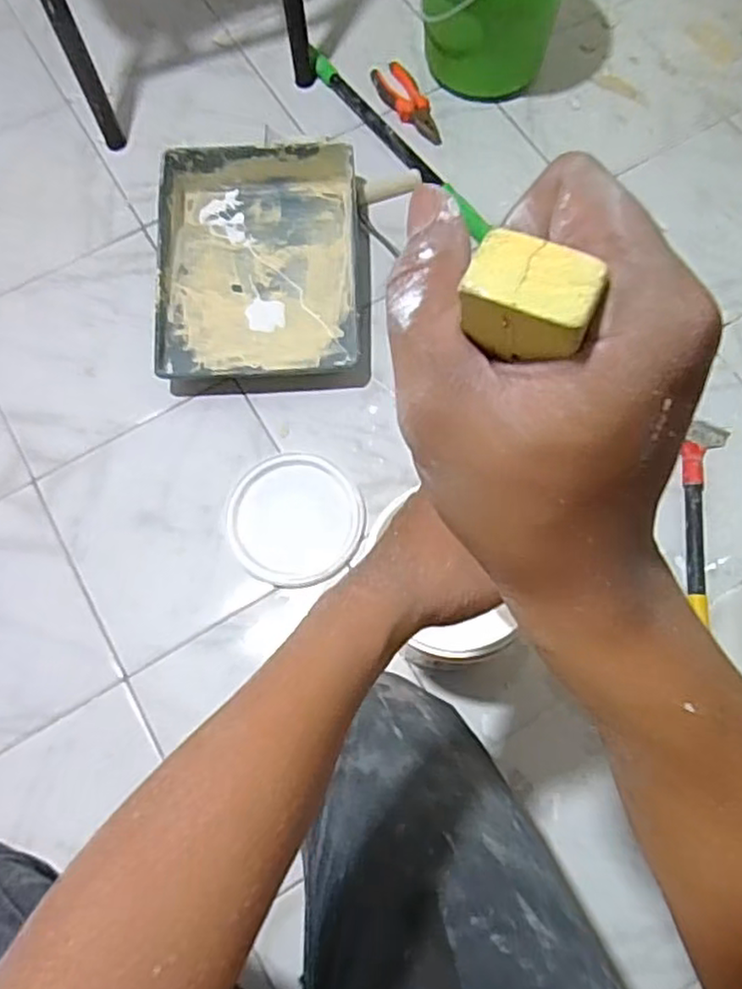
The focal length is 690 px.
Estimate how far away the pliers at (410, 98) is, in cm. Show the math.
Opposite edges: (380, 68), (438, 145)
True size parallel to the image plane ≈ 15.7 cm
Size in the image = √((438 − 380)² + (145 − 68)²) = 96 px
Depth = focal length × true size ÷ size in the image = 690 × 15.7 ÷ 96 = 112.8 cm
